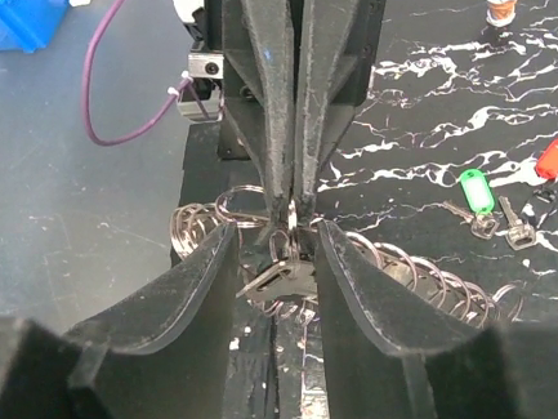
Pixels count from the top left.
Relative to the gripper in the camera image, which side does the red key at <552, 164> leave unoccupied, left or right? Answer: Left
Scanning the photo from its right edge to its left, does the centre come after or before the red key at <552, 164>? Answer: After
